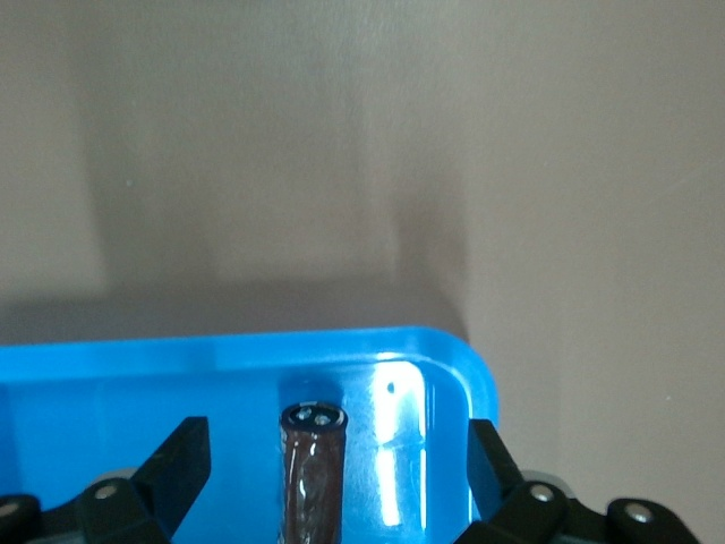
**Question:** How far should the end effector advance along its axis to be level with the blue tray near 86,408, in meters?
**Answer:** Close to 0.033 meters.

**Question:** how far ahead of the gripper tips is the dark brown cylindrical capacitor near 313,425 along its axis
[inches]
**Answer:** Approximately 0.8 inches.

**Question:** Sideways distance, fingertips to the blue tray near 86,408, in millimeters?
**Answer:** 117 millimeters left, more or less.

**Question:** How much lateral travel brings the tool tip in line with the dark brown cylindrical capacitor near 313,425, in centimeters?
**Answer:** Just about 1.2 centimeters left.

